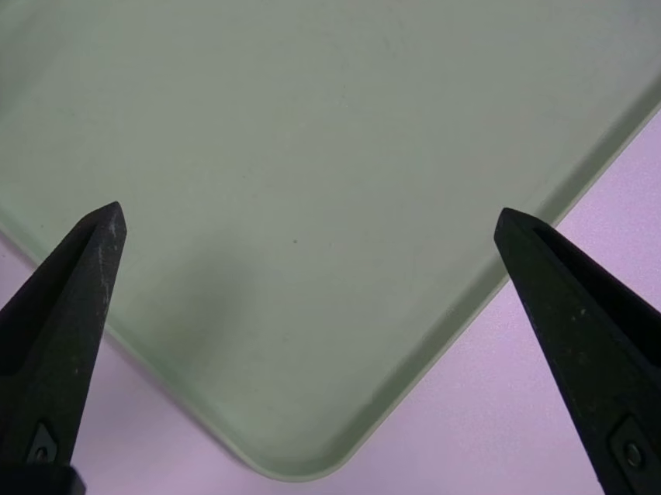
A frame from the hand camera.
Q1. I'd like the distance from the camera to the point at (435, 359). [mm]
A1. 249 mm.

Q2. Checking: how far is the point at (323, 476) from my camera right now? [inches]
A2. 9.3 in.

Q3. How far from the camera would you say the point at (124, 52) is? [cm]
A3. 23.0 cm.

